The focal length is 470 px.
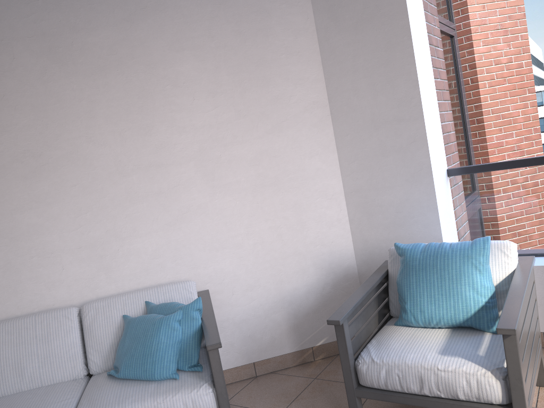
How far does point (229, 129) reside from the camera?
2950mm

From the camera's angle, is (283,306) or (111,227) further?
(283,306)

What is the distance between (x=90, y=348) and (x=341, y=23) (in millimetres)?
2414

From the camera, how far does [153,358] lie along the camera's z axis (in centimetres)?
232

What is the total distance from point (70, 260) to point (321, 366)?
5.58ft

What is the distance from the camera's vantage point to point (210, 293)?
2990mm

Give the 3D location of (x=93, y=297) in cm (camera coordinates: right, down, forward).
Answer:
(-108, 56, 285)

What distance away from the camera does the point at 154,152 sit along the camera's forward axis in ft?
9.42

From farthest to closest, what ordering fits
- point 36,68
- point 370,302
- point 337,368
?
point 337,368, point 36,68, point 370,302

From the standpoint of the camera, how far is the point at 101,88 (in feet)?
9.16

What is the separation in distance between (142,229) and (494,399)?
2057mm

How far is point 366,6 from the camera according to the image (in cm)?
281

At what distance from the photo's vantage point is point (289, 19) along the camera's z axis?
298 centimetres

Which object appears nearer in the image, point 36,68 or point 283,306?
point 36,68

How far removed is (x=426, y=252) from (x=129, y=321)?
1.61 m

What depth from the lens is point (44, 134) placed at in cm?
275

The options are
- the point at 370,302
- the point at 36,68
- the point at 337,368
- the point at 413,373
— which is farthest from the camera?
the point at 337,368

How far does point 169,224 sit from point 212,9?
1.34 meters

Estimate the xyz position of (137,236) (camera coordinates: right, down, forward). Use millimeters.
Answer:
(-821, 200, 2885)

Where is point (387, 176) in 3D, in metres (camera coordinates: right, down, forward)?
(0.72, -0.17, 2.93)

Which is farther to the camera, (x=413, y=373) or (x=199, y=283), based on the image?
(x=199, y=283)

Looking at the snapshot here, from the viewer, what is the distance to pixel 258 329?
3.06m

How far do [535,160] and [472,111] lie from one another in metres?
2.50
